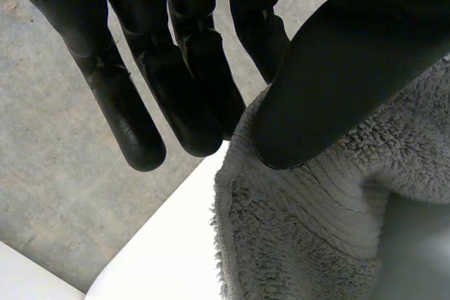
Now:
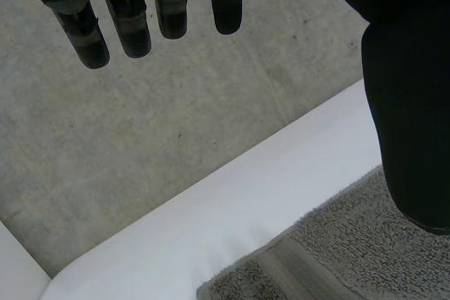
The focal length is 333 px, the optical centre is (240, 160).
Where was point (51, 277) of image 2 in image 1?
[85, 292]
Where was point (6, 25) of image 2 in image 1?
out of view
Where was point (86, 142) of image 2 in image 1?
[78, 151]
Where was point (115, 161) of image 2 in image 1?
[113, 163]
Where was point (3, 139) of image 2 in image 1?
out of view
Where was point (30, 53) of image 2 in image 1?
out of view
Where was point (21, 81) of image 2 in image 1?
out of view
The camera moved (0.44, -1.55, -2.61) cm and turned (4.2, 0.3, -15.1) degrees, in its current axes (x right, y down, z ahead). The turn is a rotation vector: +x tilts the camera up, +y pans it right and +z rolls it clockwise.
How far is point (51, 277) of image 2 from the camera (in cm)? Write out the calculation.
Match in image 1: (85, 292)
Lens distortion: small
With the camera's turn undone = (85, 292) rotated by (-4.2, -0.3, 15.1) degrees = (45, 274)
Parallax in x = 45 - 51 = -6 px, too small to triangulate
Depth by eye ≈ 64.7 cm
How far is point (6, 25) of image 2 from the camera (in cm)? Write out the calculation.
Match in image 1: out of view, so can't triangulate
Depth by eye ≈ 56.3 cm
